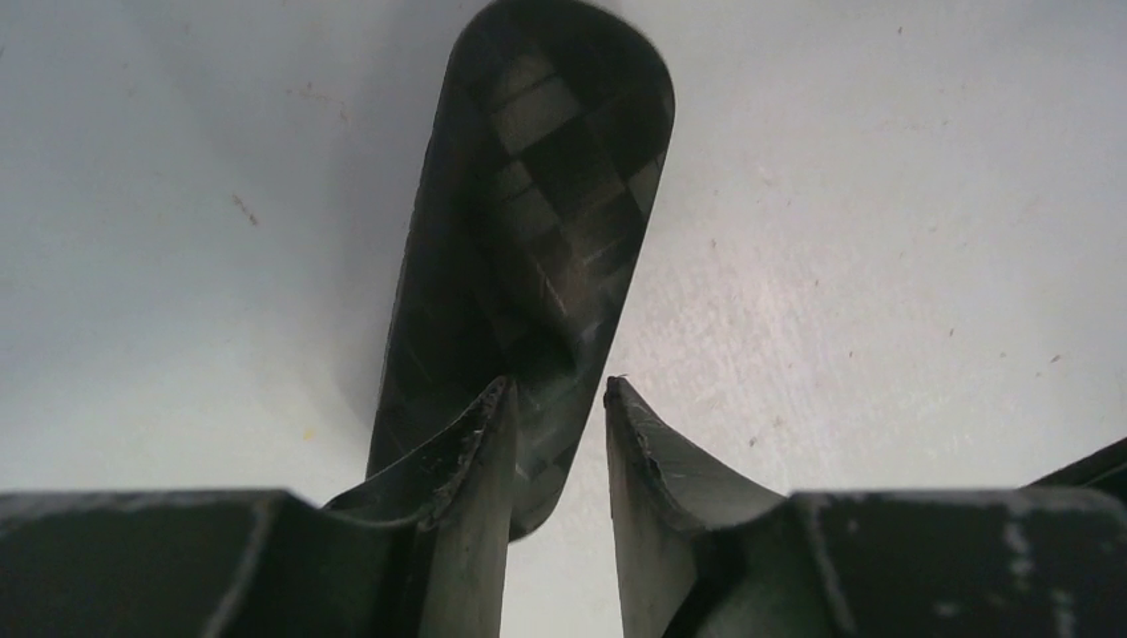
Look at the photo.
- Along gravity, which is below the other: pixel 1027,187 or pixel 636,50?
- Pixel 1027,187
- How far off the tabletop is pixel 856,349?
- About 0.0 cm
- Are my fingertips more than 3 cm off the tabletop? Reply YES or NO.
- YES
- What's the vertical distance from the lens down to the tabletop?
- About 18.1 cm
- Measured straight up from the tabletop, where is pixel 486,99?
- About 3.2 cm
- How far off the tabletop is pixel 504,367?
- About 3.9 cm
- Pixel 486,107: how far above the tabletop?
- About 3.2 cm
